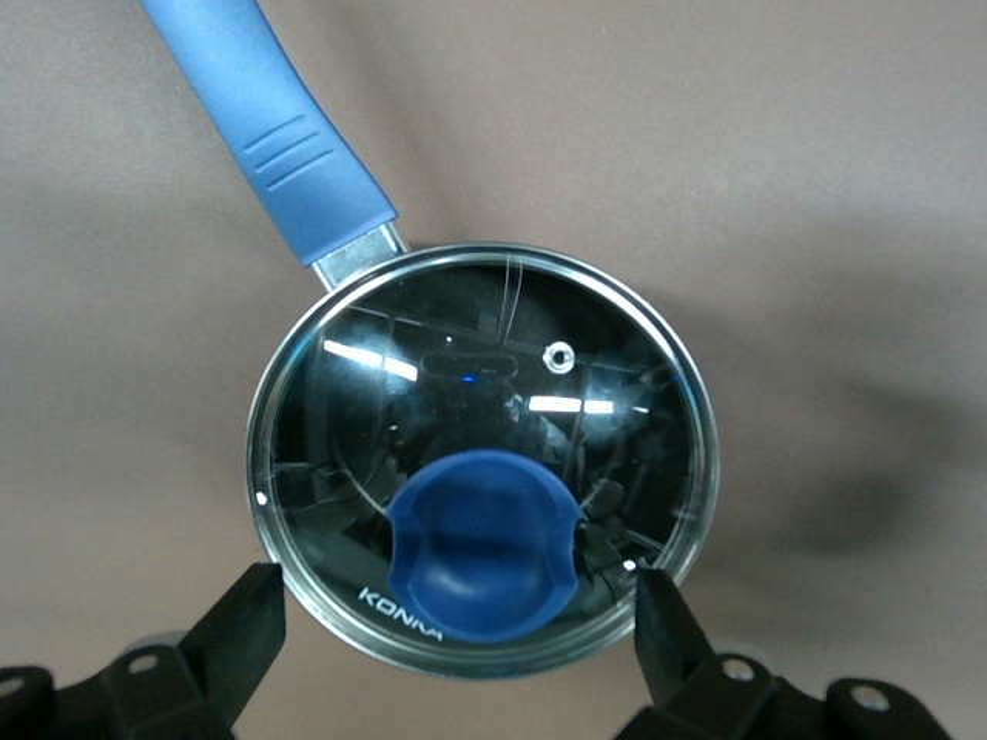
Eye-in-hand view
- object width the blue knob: 54 mm.
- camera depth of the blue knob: 180 mm.
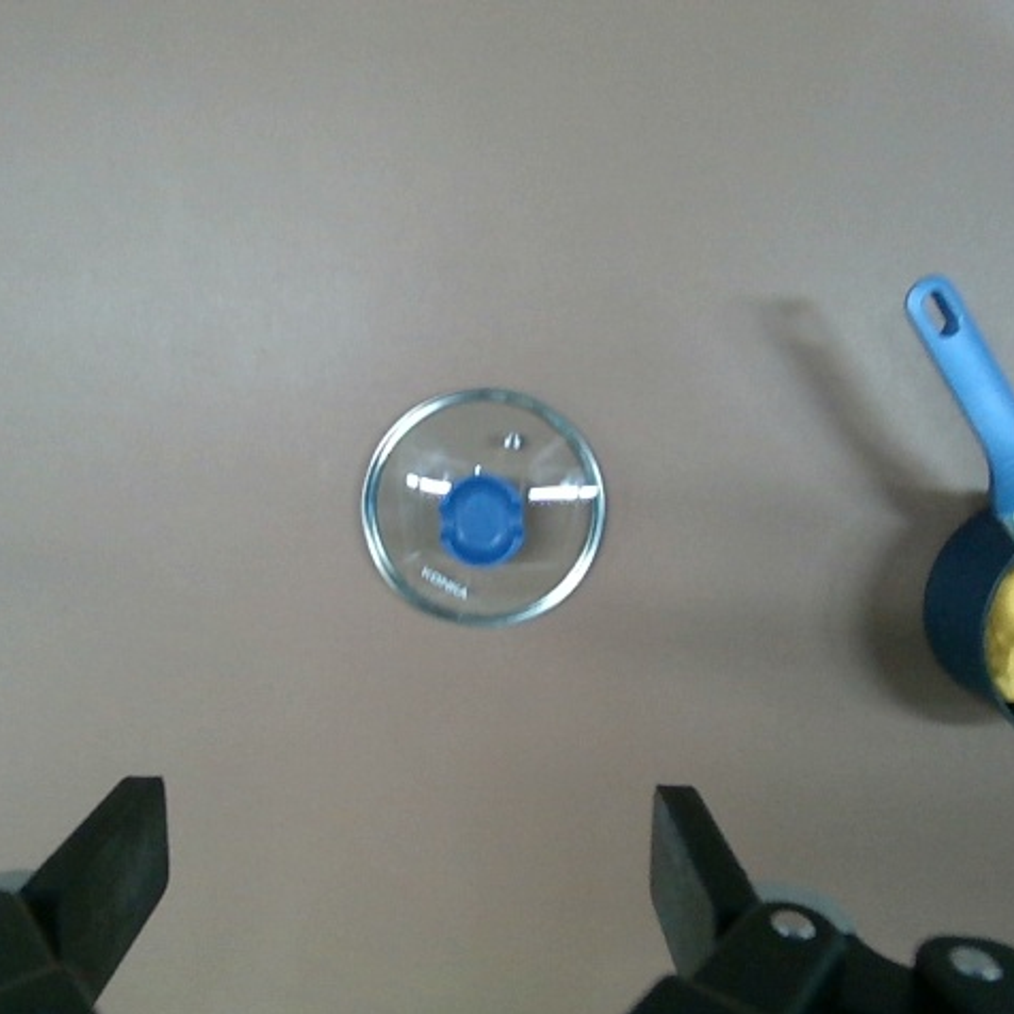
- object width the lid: 174 mm.
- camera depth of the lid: 539 mm.
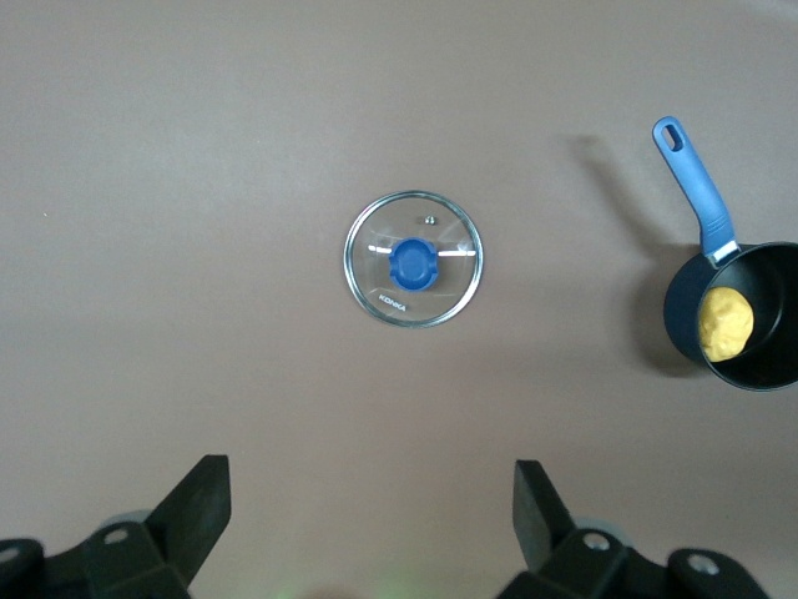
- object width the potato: 65 mm.
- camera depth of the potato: 564 mm.
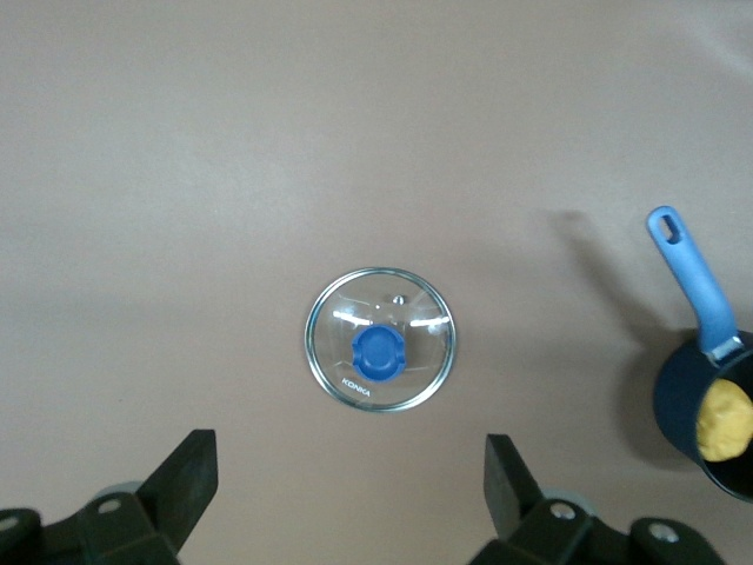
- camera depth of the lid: 475 mm.
